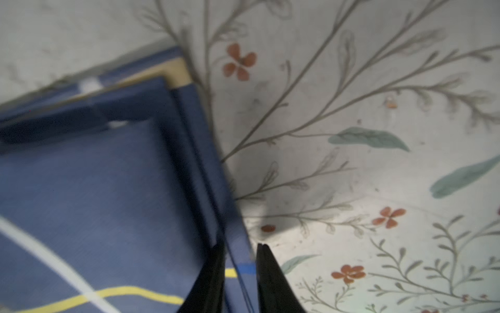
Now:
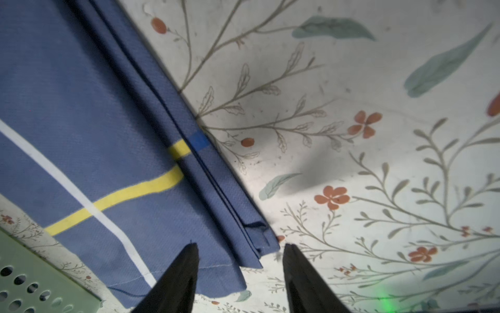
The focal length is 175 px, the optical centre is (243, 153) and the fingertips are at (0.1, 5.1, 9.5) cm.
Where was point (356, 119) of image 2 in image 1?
[381, 213]
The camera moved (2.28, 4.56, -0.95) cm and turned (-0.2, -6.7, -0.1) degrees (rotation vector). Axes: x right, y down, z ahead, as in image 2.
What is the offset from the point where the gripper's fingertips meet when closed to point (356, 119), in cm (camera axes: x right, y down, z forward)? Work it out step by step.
In image 1: (381, 213)
Lens distortion: small
Without the rotation = (381, 213) rotated by (0.2, 6.7, 0.1) degrees = (417, 219)
Disparity in y = 219 - 119 = 100 px
Pixels from centre = 219 - 153 = 66 px
Depth = (focal length * move down - pixels from centre * move ahead) / disparity = (175 * 4.56 - 66 * (-0.95)) / 100 = (798 - (-62.7)) / 100 = 860.7 / 100 = 8.6 cm
Right of the camera = (x - centre x) * depth / focal length = (356 - 243) * 8.6 / 175 = 5.6 cm
Down from the camera = (y - centre y) * depth / focal length = (119 - 153) * 8.6 / 175 = -1.7 cm
From the fingertips = (right, down, depth) - fingertips = (5.6, -1.7, 8.6) - (0.1, 5.1, 9.5) = (5.5, -6.8, -0.9) cm
Between the fingers? no
